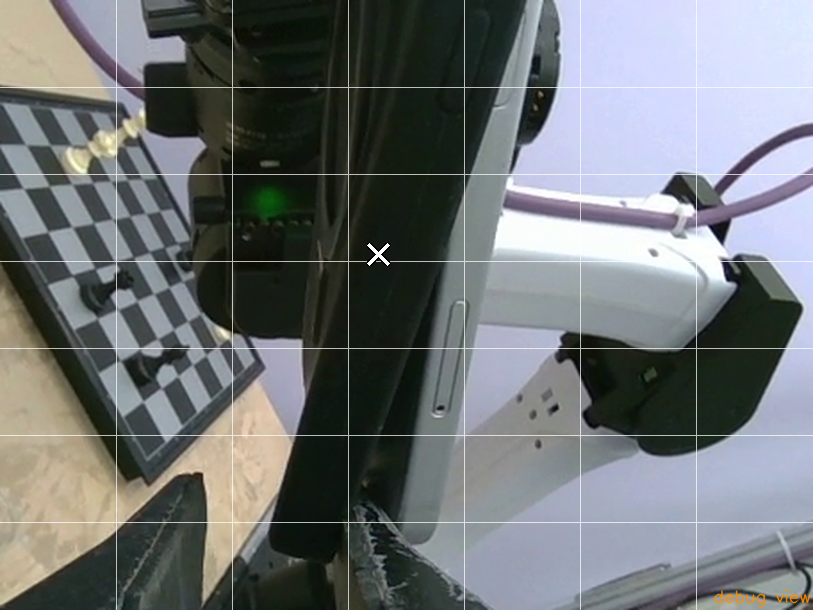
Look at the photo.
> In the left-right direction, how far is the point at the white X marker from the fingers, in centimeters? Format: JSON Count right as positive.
{"right_cm": 1.8}
